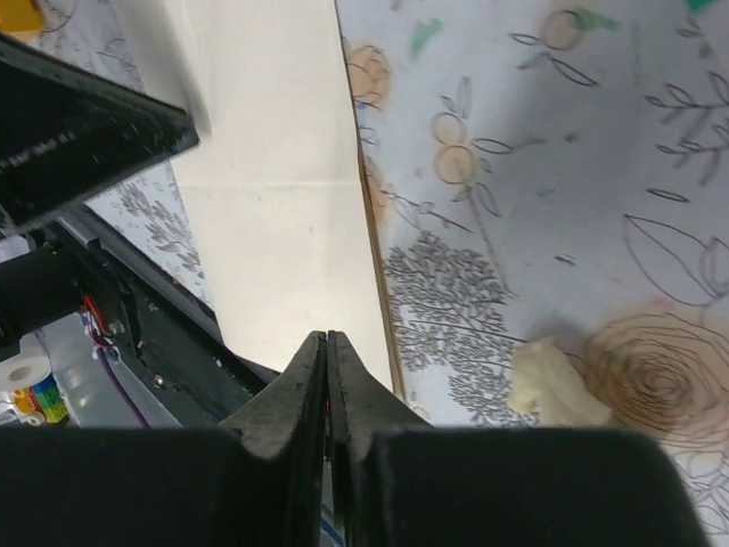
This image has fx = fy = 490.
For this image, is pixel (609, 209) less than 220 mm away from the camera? yes
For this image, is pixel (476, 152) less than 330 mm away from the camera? yes
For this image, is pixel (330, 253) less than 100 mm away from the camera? no
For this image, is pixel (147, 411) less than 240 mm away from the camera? no
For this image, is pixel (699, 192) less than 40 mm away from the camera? no
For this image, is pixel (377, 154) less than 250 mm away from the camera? yes
